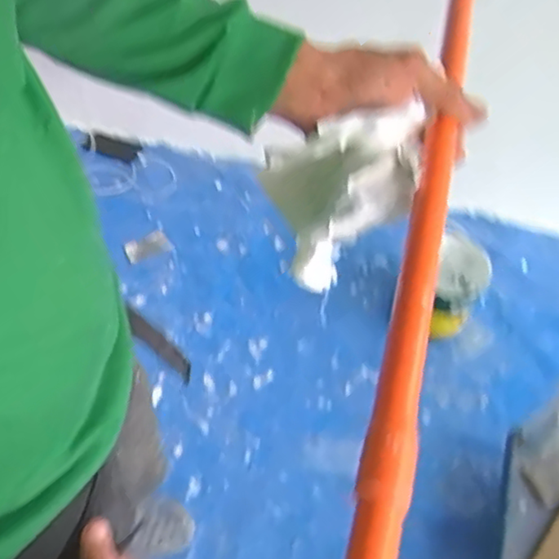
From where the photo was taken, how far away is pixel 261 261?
1.68 meters

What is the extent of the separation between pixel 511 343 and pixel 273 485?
0.68 metres

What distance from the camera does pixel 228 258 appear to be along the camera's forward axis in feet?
5.53

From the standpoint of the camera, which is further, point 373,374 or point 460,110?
point 373,374

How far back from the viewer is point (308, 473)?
1.32 metres

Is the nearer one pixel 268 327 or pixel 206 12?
pixel 206 12

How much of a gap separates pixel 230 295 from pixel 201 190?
366 mm

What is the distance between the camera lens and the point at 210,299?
5.223ft

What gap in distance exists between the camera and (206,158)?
5.974ft

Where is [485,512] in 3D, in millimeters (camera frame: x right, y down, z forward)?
(396, 455, 1297)

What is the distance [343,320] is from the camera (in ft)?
5.18

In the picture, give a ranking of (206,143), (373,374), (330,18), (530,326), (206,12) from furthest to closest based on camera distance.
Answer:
(206,143) → (530,326) → (373,374) → (330,18) → (206,12)

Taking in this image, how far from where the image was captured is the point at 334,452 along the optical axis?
1323 millimetres

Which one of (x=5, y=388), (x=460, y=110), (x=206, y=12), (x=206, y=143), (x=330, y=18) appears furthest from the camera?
(x=206, y=143)

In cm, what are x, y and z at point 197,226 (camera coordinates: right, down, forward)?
(-22.7, -14.4, 174.5)

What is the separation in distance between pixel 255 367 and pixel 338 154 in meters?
1.09

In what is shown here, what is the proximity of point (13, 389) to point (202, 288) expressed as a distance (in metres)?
1.31

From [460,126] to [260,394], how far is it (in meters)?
1.06

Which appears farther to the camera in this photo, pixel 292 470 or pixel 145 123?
pixel 145 123

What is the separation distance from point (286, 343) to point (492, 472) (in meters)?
0.51

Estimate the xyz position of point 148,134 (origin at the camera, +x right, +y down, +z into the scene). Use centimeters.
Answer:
(-39.2, -43.0, 189.8)

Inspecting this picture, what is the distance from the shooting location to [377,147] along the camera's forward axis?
0.43 meters

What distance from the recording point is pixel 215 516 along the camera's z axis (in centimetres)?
129.3
